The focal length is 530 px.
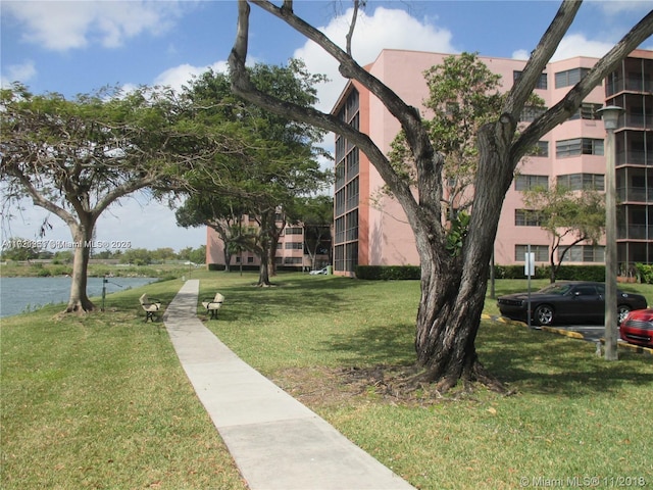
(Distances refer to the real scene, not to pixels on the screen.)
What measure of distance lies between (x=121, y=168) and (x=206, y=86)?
50.5 ft

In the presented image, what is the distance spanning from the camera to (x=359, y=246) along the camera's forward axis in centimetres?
4059

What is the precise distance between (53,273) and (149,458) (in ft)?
190

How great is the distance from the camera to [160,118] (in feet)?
50.6

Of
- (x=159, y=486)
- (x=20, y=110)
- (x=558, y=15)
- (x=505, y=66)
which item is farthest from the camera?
(x=505, y=66)

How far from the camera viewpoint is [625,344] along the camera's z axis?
11.9 m

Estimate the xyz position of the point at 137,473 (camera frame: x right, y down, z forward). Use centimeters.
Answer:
(-164, 197, 459)

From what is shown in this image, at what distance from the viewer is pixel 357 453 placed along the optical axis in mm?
4988

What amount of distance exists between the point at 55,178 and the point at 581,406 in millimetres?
15235

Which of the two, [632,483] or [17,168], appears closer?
[632,483]

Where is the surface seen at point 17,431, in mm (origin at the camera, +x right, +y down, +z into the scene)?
(-3358, 2026, 5766)

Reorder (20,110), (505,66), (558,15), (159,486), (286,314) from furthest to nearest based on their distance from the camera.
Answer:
(505,66), (286,314), (20,110), (558,15), (159,486)

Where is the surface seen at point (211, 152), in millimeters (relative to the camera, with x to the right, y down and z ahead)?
(-3614, -2908, 16688)

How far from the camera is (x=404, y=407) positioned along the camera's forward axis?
21.6 ft

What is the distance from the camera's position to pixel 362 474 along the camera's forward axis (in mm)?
4508

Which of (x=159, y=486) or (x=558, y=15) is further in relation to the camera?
(x=558, y=15)

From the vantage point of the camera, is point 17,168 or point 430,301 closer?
point 430,301

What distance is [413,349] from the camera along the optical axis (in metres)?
10.9

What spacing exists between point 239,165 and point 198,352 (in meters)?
8.77

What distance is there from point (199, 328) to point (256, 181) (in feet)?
20.8

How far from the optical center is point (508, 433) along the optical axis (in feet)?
18.2

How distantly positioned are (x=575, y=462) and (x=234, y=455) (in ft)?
10.2

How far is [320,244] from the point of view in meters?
79.1
